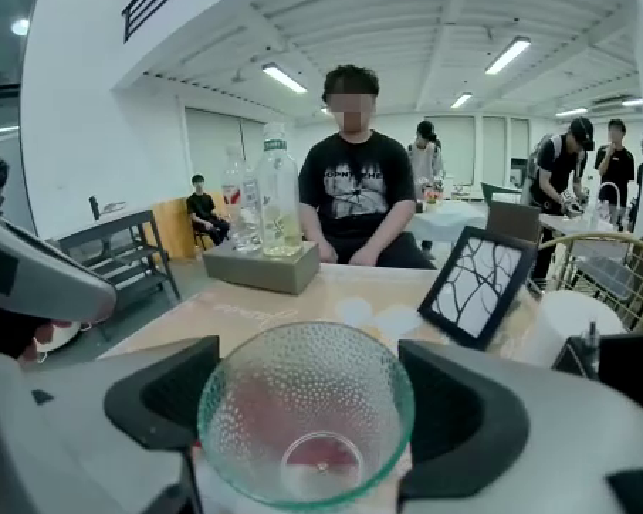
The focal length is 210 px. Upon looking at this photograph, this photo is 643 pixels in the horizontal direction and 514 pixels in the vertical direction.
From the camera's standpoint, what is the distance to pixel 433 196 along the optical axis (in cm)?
163.1

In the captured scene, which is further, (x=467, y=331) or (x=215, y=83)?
(x=215, y=83)

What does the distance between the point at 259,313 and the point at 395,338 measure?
8.39 inches

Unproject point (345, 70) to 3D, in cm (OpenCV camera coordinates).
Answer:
(9.6, -66.7, 60.3)

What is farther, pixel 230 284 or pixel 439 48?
pixel 439 48

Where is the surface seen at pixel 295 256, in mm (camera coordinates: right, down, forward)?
(-46, -1, 387)

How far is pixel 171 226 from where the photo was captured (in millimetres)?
2633

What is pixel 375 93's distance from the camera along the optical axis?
2.135 feet

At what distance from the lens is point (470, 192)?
465.8 centimetres

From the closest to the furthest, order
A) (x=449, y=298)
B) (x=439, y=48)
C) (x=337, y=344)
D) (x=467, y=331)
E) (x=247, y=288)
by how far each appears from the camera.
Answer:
(x=337, y=344) → (x=467, y=331) → (x=449, y=298) → (x=247, y=288) → (x=439, y=48)

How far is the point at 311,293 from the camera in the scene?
0.391 meters

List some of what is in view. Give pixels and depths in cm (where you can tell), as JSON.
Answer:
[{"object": "cup", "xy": [305, 429]}, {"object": "seated person", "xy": [351, 182], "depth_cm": 80.1}]

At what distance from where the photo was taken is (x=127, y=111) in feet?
5.654

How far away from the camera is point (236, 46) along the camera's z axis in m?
1.716

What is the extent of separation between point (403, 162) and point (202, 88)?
378.5cm

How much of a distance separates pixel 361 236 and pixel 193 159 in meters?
3.373

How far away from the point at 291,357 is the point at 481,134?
21.315 feet

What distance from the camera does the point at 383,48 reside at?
2125 mm
